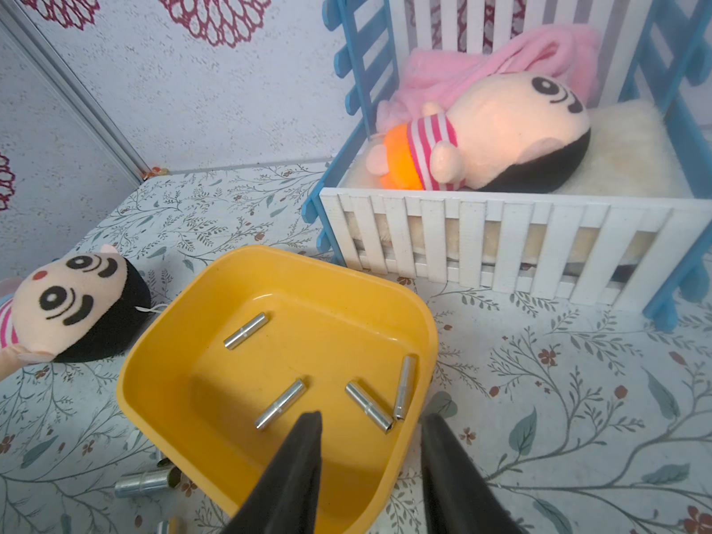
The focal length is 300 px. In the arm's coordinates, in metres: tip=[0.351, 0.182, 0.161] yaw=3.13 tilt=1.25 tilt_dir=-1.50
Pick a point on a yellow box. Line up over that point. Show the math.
Yellow box: pixel (341, 330)
Spot straight below the gripper: (422, 507)
Offset right in the picture ≈ -0.063 m
Offset up in the picture ≈ 0.131 m
Picture right, in the arm's axes = (cos(yaw), sin(yaw)) = (cos(3.13), sin(3.13)) = (-1.000, 0.012)
Picture up, in the arm's axes = (-sin(yaw), cos(yaw)) = (-0.012, -1.000)
Move = offset right · picture right + offset up · picture up = -0.063 · (-1.000, 0.012) + 0.131 · (-0.012, -1.000) = (0.061, -0.132) m
Target = tip + move = (0.351, 0.182) + (0.061, -0.132) = (0.412, 0.050) m
Length of the move = √(0.061² + (-0.132)²) = 0.145 m
Lined up to begin with (within 0.02 m)? 0.145 ≥ 0.02, so no
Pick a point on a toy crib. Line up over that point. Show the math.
Toy crib: pixel (689, 225)
Spot straight below the gripper: (422, 507)
Offset right in the picture ≈ 0.187 m
Offset up in the picture ≈ 0.114 m
Picture right, in the arm's axes = (cos(yaw), sin(yaw)) = (cos(3.13), sin(3.13)) = (-1.000, 0.012)
Picture up, in the arm's axes = (-sin(yaw), cos(yaw)) = (-0.012, -1.000)
Move = offset right · picture right + offset up · picture up = 0.187 · (-1.000, 0.012) + 0.114 · (-0.012, -1.000) = (-0.188, -0.112) m
Target = tip + move = (0.351, 0.182) + (-0.188, -0.112) = (0.163, 0.070) m
Length of the move = √((-0.188)² + (-0.112)²) = 0.219 m
Lined up to begin with (within 0.02 m)? 0.219 ≥ 0.02, so no
